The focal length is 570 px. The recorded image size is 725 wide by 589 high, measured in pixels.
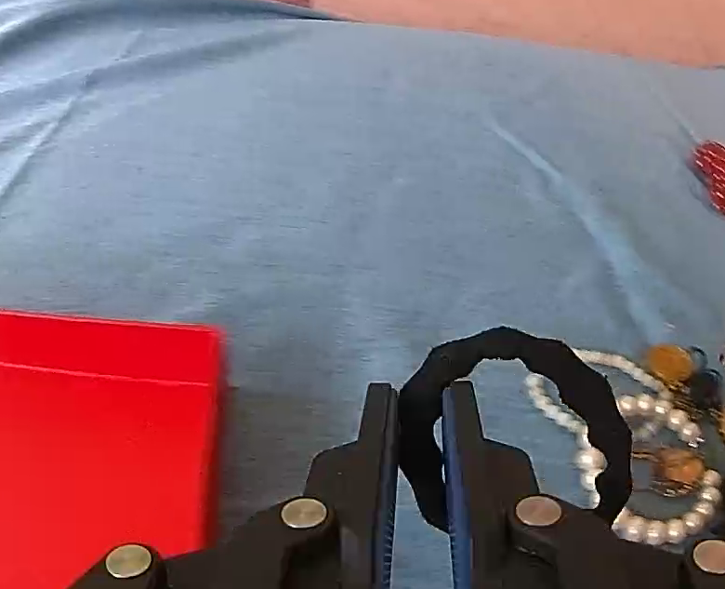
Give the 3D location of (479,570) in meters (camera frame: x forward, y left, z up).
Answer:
(0.072, -0.015, -0.039)

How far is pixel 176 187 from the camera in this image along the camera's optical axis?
0.308m

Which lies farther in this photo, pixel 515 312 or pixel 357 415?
pixel 515 312

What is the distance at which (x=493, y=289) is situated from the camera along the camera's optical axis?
276mm

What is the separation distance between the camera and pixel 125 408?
0.209 m

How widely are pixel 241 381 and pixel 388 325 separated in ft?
0.232

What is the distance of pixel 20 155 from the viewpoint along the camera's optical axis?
312mm

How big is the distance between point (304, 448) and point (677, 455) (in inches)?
6.14

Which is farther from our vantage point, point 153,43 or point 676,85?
point 676,85

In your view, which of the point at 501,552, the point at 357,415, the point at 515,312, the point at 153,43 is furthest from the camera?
the point at 153,43

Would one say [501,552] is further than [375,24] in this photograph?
No

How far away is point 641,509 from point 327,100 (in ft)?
1.067

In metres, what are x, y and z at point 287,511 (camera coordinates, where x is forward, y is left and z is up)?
(0.084, 0.012, -0.033)

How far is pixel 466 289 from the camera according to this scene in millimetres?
275

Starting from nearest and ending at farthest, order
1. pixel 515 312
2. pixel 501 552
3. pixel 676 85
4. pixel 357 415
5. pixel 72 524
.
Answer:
pixel 501 552
pixel 72 524
pixel 357 415
pixel 515 312
pixel 676 85

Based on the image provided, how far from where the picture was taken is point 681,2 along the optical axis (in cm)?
51.5

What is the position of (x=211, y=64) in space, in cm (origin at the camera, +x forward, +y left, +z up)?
(41.1, 12.2, 17.6)

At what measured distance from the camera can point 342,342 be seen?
248 mm

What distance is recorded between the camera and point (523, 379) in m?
0.240

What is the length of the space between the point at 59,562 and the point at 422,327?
18.1cm

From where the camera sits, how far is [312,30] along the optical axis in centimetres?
48.0

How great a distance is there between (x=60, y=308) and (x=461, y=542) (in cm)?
22.8

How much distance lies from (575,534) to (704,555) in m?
0.019
